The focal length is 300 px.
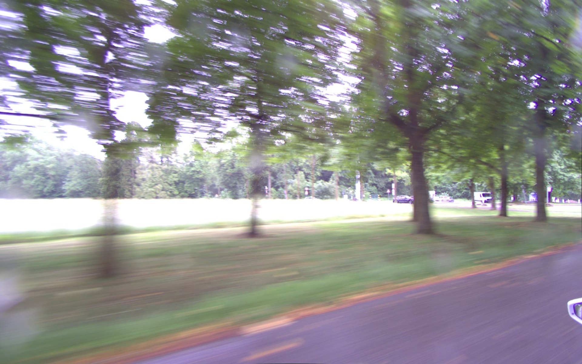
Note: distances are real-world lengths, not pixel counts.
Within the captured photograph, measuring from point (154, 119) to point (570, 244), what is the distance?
528 inches

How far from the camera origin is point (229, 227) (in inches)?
547

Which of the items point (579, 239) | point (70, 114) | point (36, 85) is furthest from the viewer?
point (70, 114)

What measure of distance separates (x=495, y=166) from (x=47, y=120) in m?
26.8

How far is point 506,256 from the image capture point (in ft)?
23.1

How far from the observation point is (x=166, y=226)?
50.6ft

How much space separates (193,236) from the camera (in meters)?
10.7

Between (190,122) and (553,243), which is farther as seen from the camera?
(190,122)

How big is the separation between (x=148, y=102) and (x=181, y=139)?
383 centimetres

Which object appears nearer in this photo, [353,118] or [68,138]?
[68,138]

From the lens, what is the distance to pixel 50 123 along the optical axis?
11296mm

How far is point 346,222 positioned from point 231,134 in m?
7.61

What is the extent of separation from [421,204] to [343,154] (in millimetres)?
10472

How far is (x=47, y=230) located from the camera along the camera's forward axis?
503 inches

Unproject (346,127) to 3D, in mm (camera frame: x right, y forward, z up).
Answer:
(2458, 13673, 2488)

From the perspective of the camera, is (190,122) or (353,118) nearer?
(190,122)

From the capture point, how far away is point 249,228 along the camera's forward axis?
1174 centimetres

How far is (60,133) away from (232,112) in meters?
6.59

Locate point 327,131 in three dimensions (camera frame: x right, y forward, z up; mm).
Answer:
(1750, 15176, 2594)

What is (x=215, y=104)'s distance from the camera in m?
5.99

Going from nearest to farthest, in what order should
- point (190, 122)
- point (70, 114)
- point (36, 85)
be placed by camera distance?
point (36, 85) → point (70, 114) → point (190, 122)

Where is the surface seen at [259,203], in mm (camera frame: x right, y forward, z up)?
(-1349, 12059, -755)

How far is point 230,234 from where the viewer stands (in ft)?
37.0
